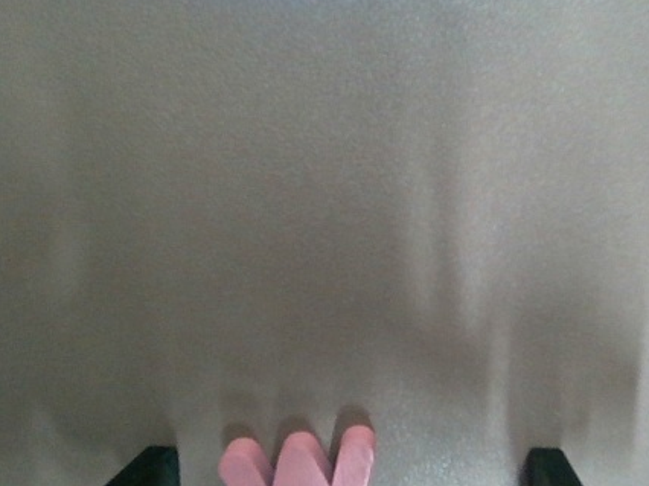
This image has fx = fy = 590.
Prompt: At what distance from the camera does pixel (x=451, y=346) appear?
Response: Estimated at 5.4in.

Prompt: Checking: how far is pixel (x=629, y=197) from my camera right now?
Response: Its depth is about 5.0in.

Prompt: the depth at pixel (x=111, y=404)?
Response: 5.7in or so.

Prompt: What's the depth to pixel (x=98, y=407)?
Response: It's roughly 5.8in from the lens.

